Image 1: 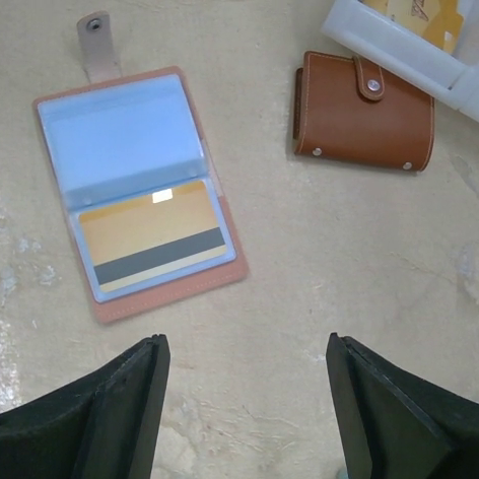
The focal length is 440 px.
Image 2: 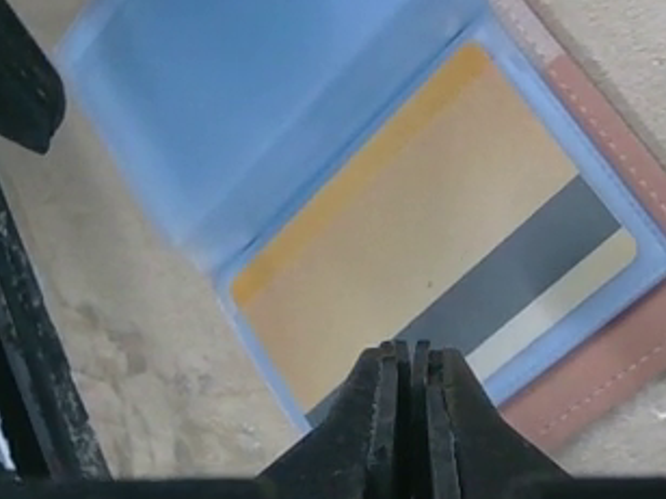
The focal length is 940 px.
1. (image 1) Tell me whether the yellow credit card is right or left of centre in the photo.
left
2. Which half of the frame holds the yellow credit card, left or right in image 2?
right
